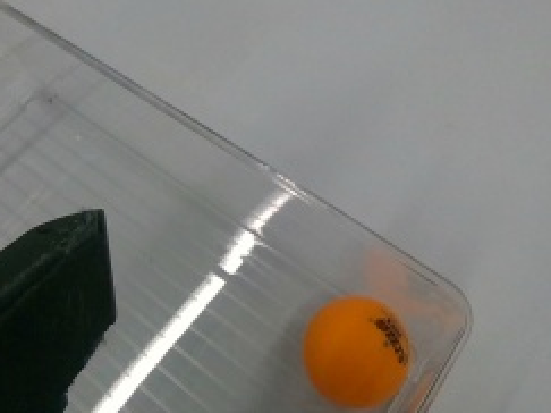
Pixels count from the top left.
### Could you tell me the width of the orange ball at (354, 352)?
approx. 4.0 centimetres

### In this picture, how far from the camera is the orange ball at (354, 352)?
approx. 17.6 centimetres

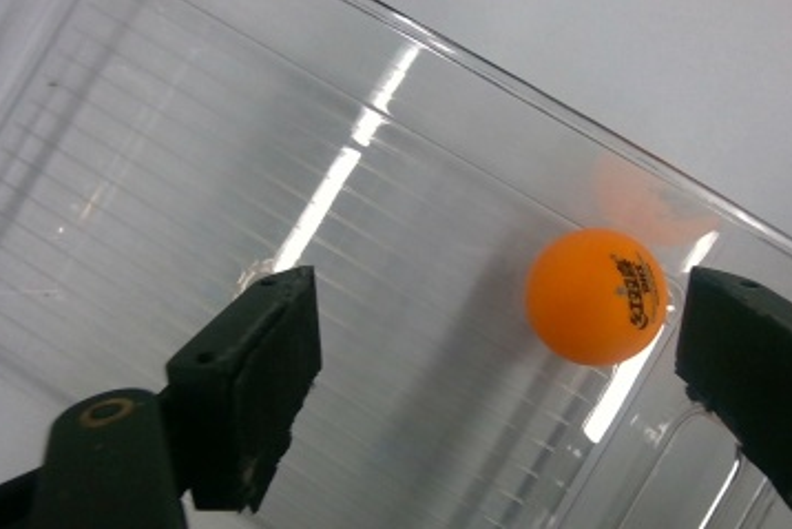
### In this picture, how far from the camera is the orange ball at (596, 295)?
approx. 13.7 centimetres

